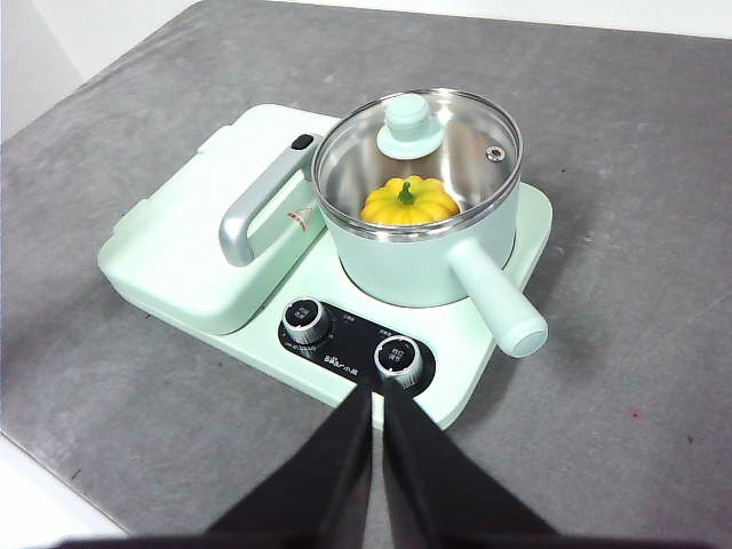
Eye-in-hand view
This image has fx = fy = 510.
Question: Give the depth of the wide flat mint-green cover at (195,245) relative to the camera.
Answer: I'd say 44.2 centimeters.

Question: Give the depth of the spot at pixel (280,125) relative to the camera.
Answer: I'd say 53.1 centimeters.

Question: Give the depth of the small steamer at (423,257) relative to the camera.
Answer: I'd say 35.5 centimeters.

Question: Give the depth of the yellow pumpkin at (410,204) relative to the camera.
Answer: I'd say 39.4 centimeters.

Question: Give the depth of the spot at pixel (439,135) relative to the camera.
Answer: I'd say 35.5 centimeters.

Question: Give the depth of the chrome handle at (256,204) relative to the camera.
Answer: I'd say 41.4 centimeters.

